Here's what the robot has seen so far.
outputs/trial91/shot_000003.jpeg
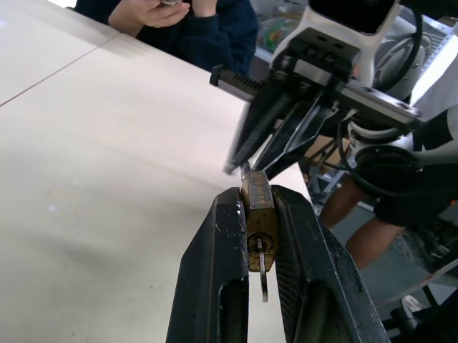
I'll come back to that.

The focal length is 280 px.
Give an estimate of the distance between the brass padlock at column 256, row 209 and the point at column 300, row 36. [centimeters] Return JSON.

{"value_cm": 10.7}

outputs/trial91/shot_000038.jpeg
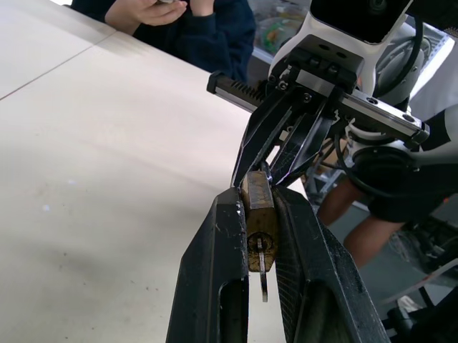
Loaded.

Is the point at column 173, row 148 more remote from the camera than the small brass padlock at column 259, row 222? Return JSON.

{"value": true}

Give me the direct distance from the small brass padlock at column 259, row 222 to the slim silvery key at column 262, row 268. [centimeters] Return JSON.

{"value_cm": 1.5}

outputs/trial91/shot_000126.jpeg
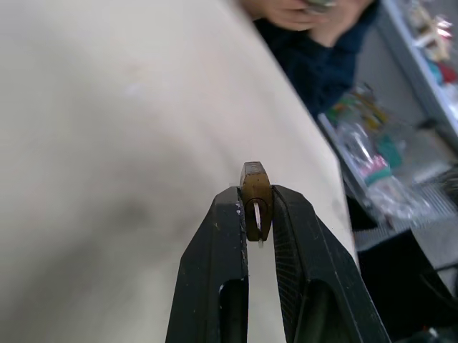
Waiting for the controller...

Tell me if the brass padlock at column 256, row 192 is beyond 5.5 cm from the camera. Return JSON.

{"value": true}

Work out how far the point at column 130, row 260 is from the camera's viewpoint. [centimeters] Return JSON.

{"value_cm": 9.3}

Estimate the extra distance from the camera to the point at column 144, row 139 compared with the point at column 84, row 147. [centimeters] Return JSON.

{"value_cm": 2.8}

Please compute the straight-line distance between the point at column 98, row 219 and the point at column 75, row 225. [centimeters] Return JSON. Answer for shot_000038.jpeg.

{"value_cm": 1.7}

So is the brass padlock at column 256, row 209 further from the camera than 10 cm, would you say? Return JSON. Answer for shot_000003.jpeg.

{"value": false}

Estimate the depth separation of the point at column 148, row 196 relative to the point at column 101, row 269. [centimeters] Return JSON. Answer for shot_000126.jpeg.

{"value_cm": 3.0}

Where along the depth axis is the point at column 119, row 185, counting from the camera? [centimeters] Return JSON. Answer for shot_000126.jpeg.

{"value_cm": 10.6}

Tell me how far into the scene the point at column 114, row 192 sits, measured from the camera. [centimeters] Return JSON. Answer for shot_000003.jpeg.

{"value_cm": 25.4}

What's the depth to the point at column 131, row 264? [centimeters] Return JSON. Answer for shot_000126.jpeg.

{"value_cm": 9.3}

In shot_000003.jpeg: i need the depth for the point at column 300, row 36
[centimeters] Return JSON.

{"value_cm": 14.5}

